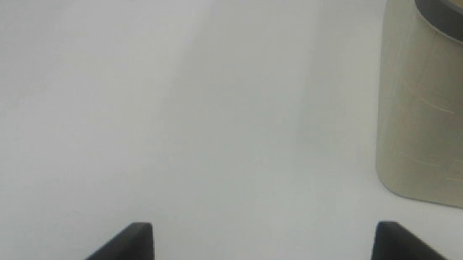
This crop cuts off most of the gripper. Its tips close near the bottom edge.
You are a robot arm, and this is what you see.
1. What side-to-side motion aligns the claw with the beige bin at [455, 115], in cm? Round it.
right: 14 cm
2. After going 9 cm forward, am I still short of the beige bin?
yes
